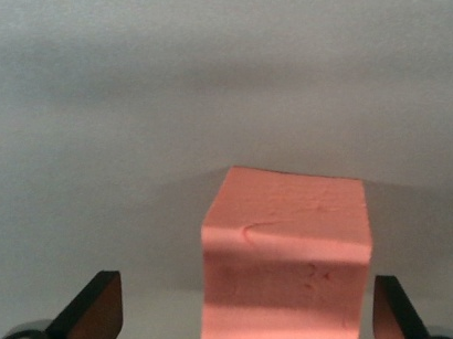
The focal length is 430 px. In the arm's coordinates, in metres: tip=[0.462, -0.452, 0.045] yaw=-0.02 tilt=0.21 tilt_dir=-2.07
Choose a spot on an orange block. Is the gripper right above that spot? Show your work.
Orange block: pixel (286, 271)
Where the gripper would land: (248, 299)
Gap right in the picture ≈ 0.016 m
Gap up in the picture ≈ 0.017 m
Picture right, in the arm's axes = (cos(yaw), sin(yaw)) = (cos(-0.02), sin(-0.02)) = (1.000, -0.020)
Picture up, in the arm's axes = (-sin(yaw), cos(yaw)) = (0.020, 1.000)
Move = gap right × picture right + gap up × picture up = 0.016 × (1.000, -0.020) + 0.017 × (0.020, 1.000) = (0.016, 0.017) m
New position = tip + move = (0.462, -0.452) + (0.016, 0.017) = (0.478, -0.435) m
Distance to move = √(0.016² + 0.017²) = 0.023 m
Lined up (within 0.02 m)? 0.023 ≥ 0.02, so no
